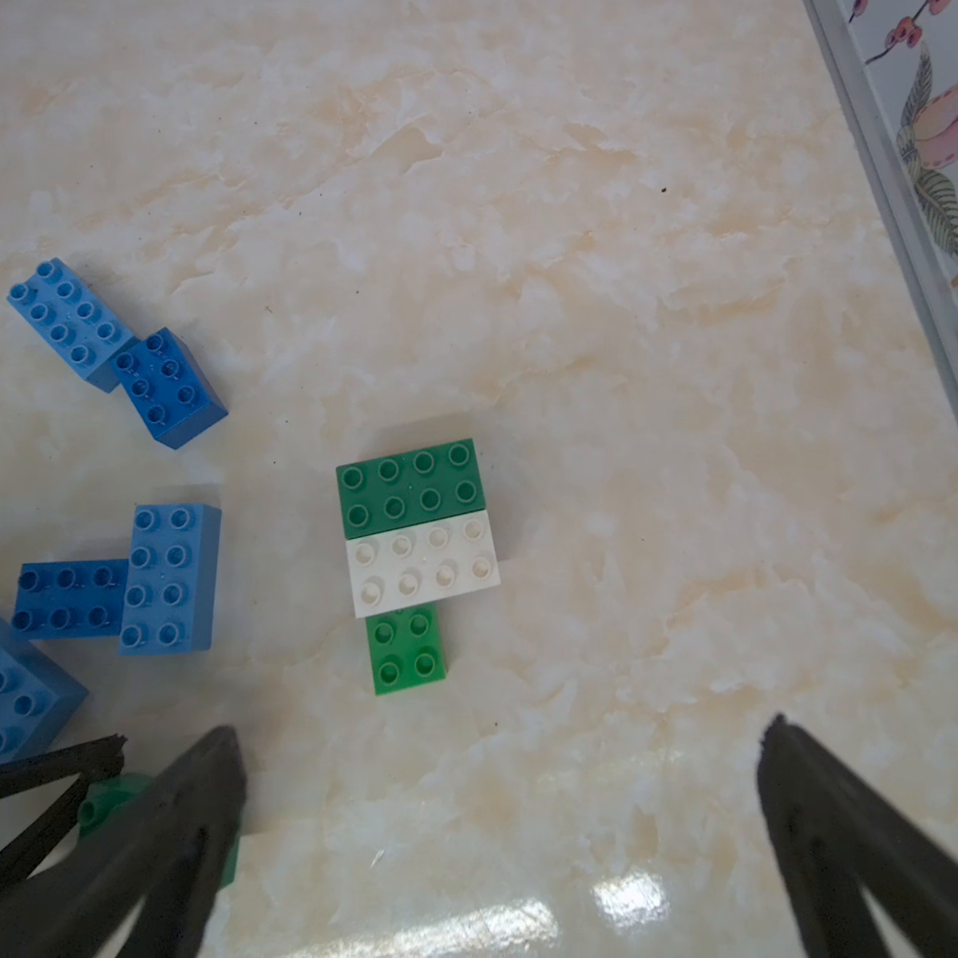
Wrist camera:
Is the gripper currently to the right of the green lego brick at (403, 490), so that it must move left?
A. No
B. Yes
B

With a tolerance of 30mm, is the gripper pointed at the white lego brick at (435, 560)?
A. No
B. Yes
A

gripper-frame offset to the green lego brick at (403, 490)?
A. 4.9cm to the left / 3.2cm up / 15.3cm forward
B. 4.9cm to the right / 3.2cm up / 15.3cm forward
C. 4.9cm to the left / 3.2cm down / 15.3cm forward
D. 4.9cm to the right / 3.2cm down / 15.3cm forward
C

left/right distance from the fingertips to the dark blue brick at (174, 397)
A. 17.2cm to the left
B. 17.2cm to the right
A

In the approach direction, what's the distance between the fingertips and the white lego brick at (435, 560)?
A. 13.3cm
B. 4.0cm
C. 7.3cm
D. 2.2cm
A

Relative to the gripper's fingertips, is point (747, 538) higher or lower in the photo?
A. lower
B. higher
B

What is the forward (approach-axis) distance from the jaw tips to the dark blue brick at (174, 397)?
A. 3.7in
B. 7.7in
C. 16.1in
B

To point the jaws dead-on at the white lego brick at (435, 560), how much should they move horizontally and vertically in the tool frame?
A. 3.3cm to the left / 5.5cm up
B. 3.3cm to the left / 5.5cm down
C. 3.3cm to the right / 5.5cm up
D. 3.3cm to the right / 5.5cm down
B

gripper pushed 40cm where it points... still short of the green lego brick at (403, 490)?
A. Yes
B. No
B

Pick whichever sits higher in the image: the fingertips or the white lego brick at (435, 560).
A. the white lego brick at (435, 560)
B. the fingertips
A

